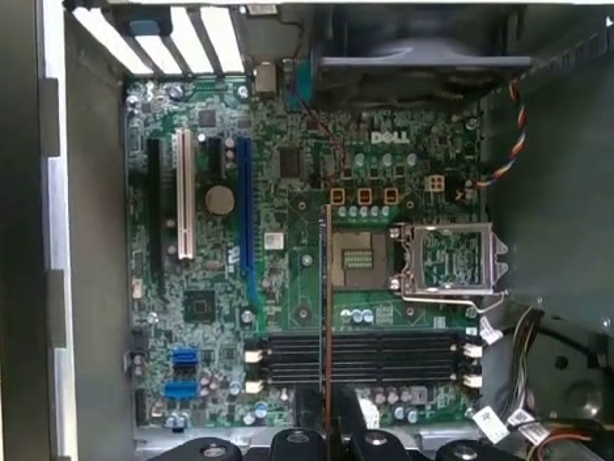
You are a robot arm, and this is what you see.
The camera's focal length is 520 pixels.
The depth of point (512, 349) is 375 millimetres.
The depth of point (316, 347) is 357 millimetres.
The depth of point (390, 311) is 363 millimetres.
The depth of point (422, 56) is 217 millimetres.
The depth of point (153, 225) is 350 millimetres.
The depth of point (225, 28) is 265 millimetres.
